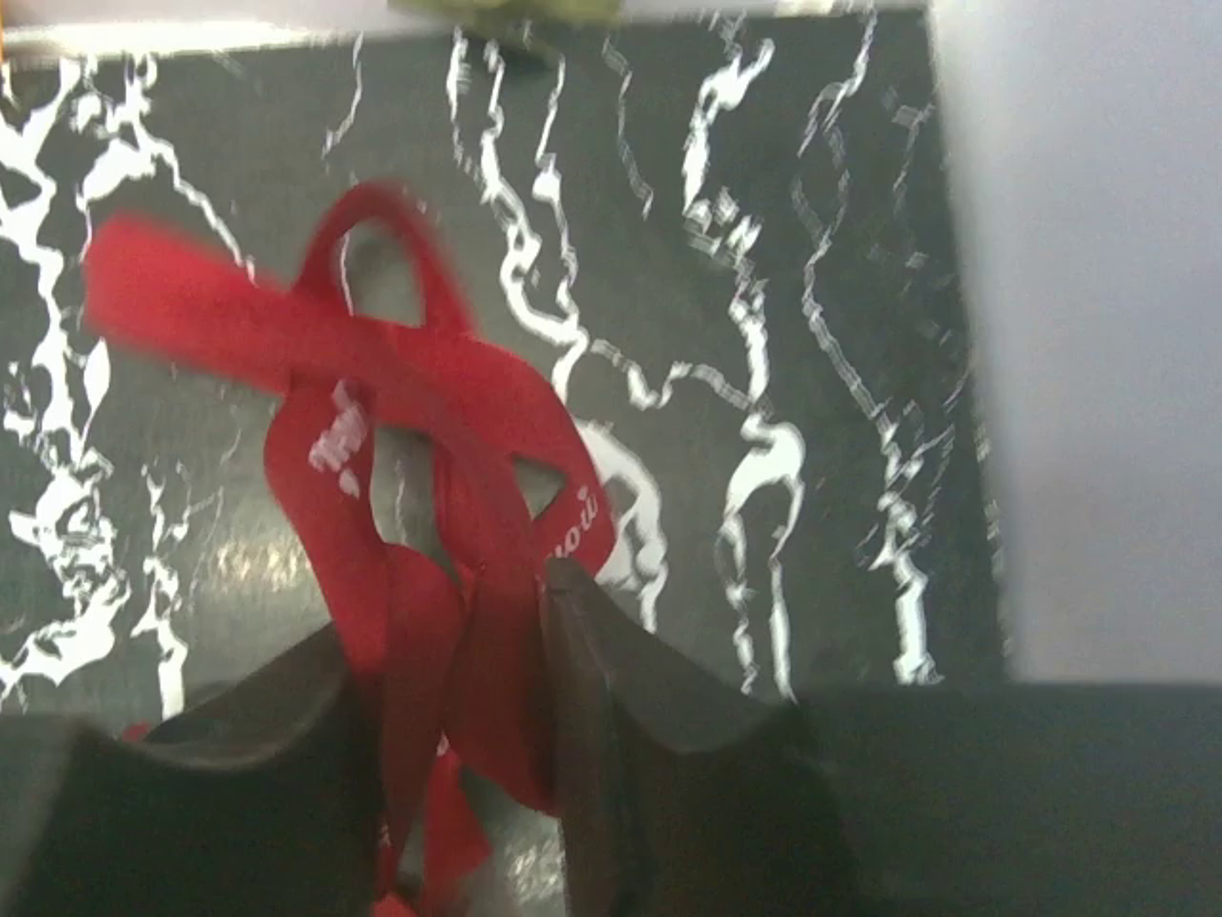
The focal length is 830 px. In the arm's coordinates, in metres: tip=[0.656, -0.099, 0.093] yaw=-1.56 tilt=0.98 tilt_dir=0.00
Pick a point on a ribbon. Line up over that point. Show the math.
Ribbon: pixel (272, 352)
Where the gripper would land: (449, 563)
Gap right in the picture ≈ -0.044 m
Gap up in the picture ≈ 0.052 m
Picture right, in the arm's axes = (cos(yaw), sin(yaw)) = (cos(-1.56), sin(-1.56)) = (0.011, -1.000)
Picture up, in the arm's axes = (-sin(yaw), cos(yaw)) = (1.000, 0.011)
Move = gap right × picture right + gap up × picture up = -0.044 × (0.011, -1.000) + 0.052 × (1.000, 0.011) = (0.052, 0.045) m
New position = tip + move = (0.656, -0.099) + (0.052, 0.045) = (0.708, -0.054) m
Length of the move = √(0.052² + 0.045²) = 0.069 m
Lined up to begin with (within 0.02 m)? 0.069 ≥ 0.02, so no
